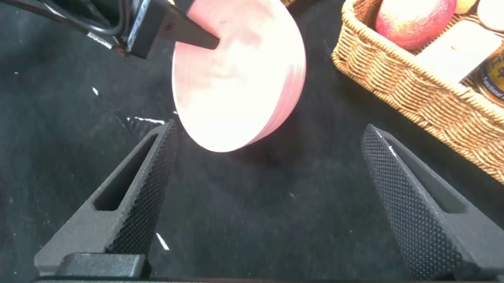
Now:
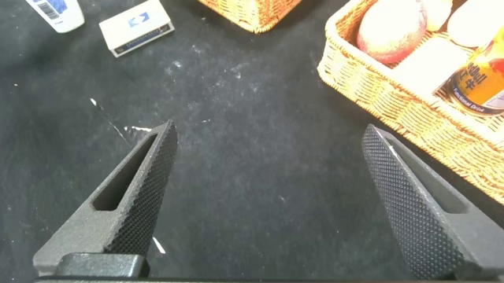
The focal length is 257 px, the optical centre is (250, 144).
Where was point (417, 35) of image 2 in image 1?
[445, 18]
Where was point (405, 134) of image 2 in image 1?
[426, 127]
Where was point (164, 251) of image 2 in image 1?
[167, 248]
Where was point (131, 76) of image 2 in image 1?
[134, 64]
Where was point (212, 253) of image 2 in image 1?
[217, 251]
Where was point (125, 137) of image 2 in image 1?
[128, 129]
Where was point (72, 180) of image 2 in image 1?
[74, 172]
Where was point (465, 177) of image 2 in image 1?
[492, 175]
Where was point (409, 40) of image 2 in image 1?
[436, 23]
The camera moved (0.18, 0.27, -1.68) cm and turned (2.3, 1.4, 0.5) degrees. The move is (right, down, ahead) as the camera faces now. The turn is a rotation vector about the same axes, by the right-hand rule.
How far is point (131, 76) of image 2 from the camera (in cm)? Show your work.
Same point in image 1: (134, 64)
Lens distortion: small
With the camera's turn undone = (134, 64) rotated by (-2.3, -1.4, -0.5) degrees = (127, 75)
Parallax in x = 127 − 131 = -4 px, too small to triangulate
Estimated depth ≈ 35.9 cm
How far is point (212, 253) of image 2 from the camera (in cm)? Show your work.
Same point in image 1: (217, 251)
Lens distortion: small
With the camera's turn undone = (217, 251) rotated by (-2.3, -1.4, -0.5) degrees = (211, 264)
Parallax in y = 264 − 253 = 11 px
Pixels from centre = 264 − 144 = 120 px
Depth = (focal length × move down − pixels from centre × move ahead) / parallax = (257 × 0.27 − 120 × (-1.68)) / 11 = (69.39 − (-201.6)) / 11 = 270.99 / 11 = 24.6 cm
